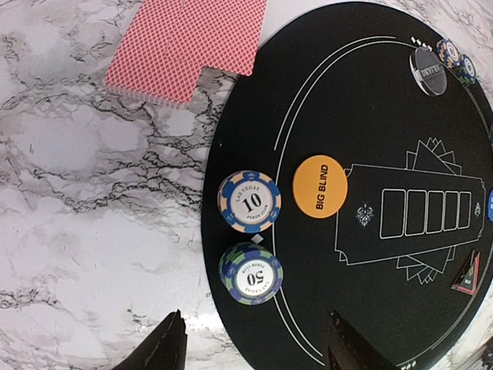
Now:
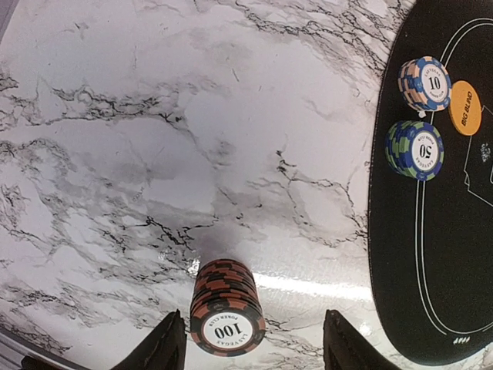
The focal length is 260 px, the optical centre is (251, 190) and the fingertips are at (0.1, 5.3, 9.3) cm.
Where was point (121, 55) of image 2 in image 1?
[0, 259]
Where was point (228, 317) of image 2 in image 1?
out of view
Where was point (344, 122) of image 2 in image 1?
[173, 269]
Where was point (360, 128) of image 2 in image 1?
[191, 268]
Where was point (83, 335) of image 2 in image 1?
out of view
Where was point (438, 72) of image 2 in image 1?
[256, 185]
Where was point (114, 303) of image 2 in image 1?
out of view
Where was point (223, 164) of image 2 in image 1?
[96, 326]
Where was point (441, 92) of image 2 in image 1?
[264, 208]
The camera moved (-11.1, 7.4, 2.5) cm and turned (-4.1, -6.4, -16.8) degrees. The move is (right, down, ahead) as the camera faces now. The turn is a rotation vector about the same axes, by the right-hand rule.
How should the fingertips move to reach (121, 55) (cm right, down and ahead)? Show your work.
Same point in image 1: (0, 259)
Lens distortion: too large to triangulate
Depth ≈ 14.0 cm
Right of the camera ≈ -8.5 cm
Down from the camera ≈ -8.8 cm
From the fingertips = (right, down, depth) − fingertips = (-8.5, -8.8, 14.0) − (0.1, 5.3, 9.3) = (-8.6, -14.1, 4.7) cm
Between the fingers? no
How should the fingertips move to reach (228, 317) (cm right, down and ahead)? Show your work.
Same point in image 1: out of view, so can't triangulate
Depth ≈ 12.0 cm
Right of the camera ≈ -1.1 cm
Down from the camera ≈ 6.4 cm
From the fingertips = (right, down, depth) − fingertips = (-1.1, 6.4, 12.0) − (0.1, 5.3, 9.3) = (-1.2, 1.1, 2.7) cm
Between the fingers? no
